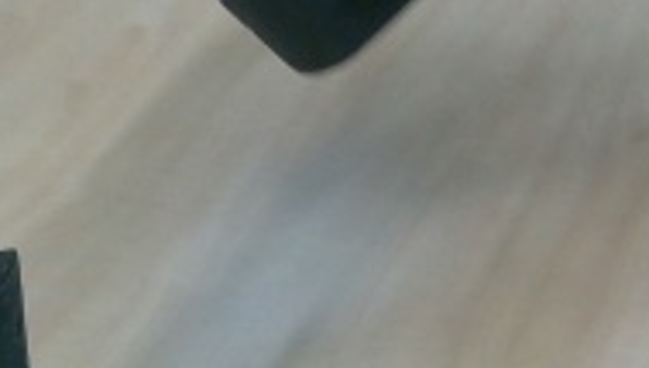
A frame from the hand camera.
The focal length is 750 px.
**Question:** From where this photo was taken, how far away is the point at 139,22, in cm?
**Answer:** 35.9 cm

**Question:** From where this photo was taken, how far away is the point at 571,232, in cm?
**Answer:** 26.9 cm

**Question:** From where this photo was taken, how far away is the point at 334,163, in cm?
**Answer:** 29.6 cm

